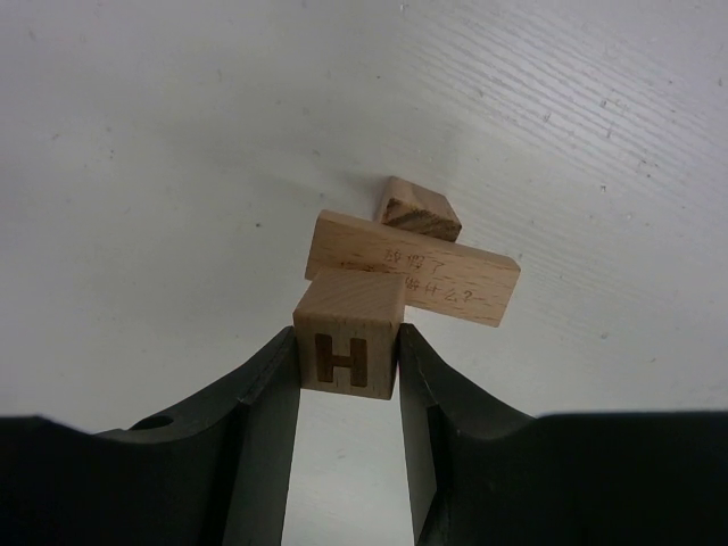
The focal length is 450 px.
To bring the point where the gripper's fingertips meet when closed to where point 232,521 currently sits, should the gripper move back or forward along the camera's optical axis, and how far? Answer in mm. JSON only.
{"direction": "back", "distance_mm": 79}

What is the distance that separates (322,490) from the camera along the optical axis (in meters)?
0.297

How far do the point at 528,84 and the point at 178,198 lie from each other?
179mm

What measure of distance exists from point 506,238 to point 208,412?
0.185 m

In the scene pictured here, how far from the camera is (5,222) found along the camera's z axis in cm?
24.1

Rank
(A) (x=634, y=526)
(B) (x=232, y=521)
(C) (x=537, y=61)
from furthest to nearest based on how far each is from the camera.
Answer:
1. (C) (x=537, y=61)
2. (B) (x=232, y=521)
3. (A) (x=634, y=526)

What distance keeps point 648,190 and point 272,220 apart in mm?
187

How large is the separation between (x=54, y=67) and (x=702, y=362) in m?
0.369

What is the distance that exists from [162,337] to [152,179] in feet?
0.302

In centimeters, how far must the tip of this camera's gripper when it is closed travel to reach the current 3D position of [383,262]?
2.9

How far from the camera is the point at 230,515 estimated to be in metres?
0.069

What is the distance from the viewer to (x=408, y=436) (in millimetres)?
112

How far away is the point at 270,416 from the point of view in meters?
0.096

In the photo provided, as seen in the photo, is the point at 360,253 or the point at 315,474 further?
the point at 315,474

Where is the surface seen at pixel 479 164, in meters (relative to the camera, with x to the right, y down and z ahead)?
(0.055, -0.054, 0.216)

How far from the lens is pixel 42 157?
0.745 feet

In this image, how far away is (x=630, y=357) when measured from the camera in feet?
0.818

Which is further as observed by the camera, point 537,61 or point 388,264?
point 537,61

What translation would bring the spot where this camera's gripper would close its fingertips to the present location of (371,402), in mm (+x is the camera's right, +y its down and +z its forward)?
(8, 56, 120)

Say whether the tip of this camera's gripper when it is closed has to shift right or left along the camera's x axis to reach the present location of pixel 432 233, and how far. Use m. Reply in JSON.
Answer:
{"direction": "right", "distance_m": 0.030}

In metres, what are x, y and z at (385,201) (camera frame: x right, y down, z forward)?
(0.008, -0.030, 0.184)

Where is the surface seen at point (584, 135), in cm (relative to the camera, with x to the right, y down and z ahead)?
(10.2, -6.6, 20.9)

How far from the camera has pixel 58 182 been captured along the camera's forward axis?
0.231 meters

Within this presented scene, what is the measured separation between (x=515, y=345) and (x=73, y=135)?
0.839ft

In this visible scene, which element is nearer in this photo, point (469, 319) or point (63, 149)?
point (469, 319)

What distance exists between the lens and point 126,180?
229 millimetres

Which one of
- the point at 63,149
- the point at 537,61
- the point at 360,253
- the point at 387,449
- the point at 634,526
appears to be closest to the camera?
the point at 634,526
